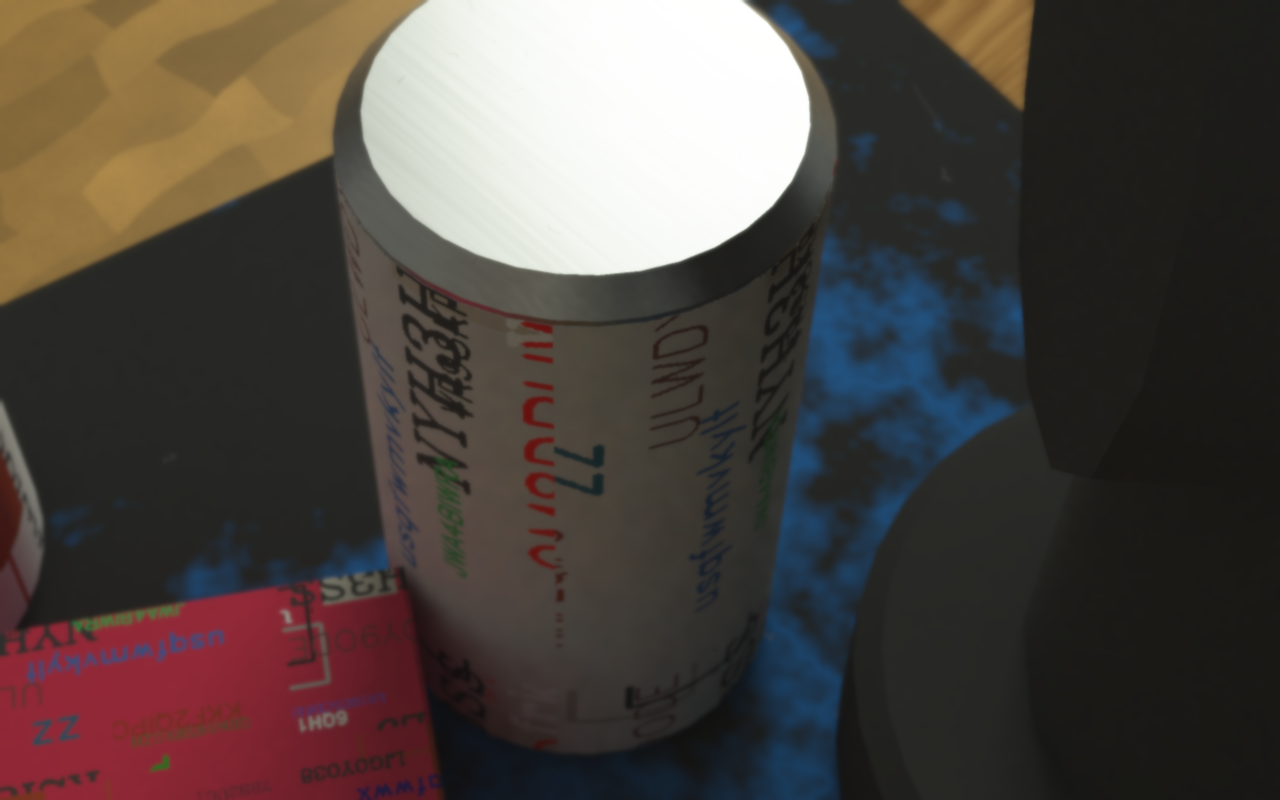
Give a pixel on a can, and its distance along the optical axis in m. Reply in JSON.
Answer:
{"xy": [584, 345], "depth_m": 0.245}

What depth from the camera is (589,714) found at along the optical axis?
12.61 inches

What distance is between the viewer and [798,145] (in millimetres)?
254

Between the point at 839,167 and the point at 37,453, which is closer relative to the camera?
the point at 37,453

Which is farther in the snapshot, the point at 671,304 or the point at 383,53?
the point at 383,53

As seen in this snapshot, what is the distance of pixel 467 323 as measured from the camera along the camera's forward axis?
24.6cm

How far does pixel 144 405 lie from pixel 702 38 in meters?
0.160

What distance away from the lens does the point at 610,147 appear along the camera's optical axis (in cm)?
25.3

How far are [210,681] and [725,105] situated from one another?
0.117 m

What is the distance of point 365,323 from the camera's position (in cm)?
27.0

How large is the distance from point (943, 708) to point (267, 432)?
0.142 m

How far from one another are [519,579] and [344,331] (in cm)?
11.5

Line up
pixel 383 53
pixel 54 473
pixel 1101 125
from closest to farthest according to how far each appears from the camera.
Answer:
pixel 1101 125 < pixel 383 53 < pixel 54 473

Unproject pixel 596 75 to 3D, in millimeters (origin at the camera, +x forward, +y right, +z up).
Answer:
(261, -6, 43)

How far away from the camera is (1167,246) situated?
172 millimetres

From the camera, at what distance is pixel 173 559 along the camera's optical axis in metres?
0.358

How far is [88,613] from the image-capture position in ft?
1.150

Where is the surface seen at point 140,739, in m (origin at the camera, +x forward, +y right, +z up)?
(0.292, -0.073, -0.050)
